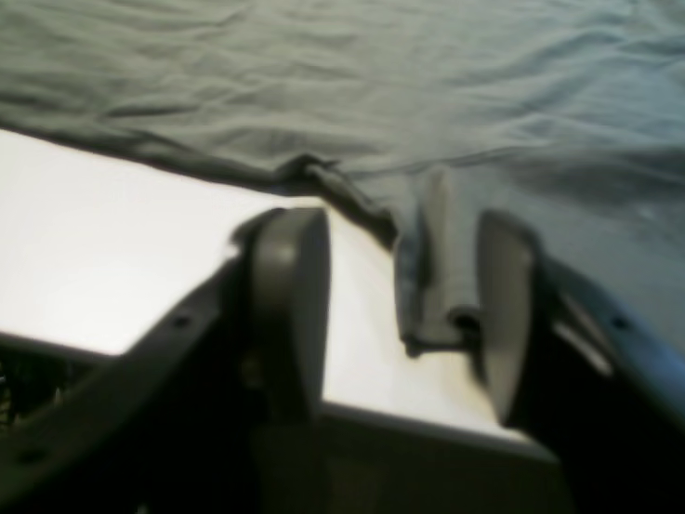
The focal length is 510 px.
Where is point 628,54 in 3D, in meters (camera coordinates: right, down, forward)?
(0.187, -0.132, 0.321)

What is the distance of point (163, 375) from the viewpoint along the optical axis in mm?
71

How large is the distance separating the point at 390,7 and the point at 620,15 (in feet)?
0.565

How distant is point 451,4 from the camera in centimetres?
35.2

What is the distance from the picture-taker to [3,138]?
0.220 m

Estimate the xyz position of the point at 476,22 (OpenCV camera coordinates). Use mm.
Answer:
(88, -153, 333)

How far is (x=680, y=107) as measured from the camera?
0.278m

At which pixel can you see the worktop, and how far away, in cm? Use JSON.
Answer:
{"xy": [29, 217], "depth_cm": 19.1}

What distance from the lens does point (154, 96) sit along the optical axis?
240 millimetres

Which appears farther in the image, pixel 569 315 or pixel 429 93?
pixel 429 93

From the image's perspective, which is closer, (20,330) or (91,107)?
(20,330)

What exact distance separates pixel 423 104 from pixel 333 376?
0.157m

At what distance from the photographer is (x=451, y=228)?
0.590 feet

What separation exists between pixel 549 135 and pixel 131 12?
9.30 inches

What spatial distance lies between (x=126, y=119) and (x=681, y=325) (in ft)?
0.764

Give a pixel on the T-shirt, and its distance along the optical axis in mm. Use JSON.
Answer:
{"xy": [353, 58], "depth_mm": 285}

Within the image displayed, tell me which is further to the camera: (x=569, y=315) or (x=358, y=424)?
(x=358, y=424)

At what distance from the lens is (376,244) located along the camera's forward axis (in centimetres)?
19.1

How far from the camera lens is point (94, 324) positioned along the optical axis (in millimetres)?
162
